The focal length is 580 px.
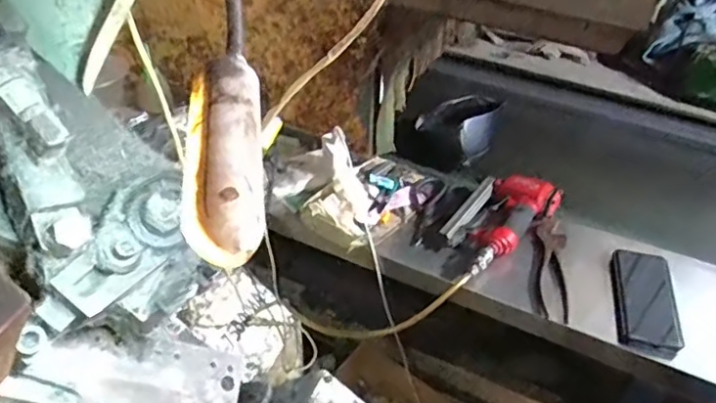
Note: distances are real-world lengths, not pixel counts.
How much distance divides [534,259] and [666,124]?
0.495 metres

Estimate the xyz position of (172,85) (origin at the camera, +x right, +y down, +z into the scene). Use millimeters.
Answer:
(-374, -234, 1176)

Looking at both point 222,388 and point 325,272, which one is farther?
point 325,272

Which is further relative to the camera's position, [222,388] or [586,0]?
[586,0]

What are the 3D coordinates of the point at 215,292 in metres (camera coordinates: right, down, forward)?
(-0.236, 0.151, 0.964)

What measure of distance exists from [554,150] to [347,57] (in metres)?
0.575

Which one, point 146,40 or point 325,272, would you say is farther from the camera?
point 325,272

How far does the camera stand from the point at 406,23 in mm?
985

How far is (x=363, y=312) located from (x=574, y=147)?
2.151 ft

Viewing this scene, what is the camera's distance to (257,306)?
100.9 cm

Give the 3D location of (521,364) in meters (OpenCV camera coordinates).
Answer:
(0.372, 0.369, 1.322)

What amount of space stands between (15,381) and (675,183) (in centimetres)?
120.4

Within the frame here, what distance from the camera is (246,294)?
1013 mm

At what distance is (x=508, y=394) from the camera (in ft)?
4.428

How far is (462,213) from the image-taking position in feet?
3.285

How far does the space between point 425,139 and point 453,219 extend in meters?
0.201

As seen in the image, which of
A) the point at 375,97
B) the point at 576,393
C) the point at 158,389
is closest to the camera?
the point at 158,389

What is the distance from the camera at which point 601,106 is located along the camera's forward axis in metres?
1.217

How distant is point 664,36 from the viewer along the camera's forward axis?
117.6cm

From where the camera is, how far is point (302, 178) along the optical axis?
1.023m

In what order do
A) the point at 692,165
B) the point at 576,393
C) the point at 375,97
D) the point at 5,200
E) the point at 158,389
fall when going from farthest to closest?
the point at 576,393 → the point at 692,165 → the point at 375,97 → the point at 158,389 → the point at 5,200

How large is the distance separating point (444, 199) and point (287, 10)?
41.8 centimetres

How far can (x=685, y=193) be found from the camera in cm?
118.1
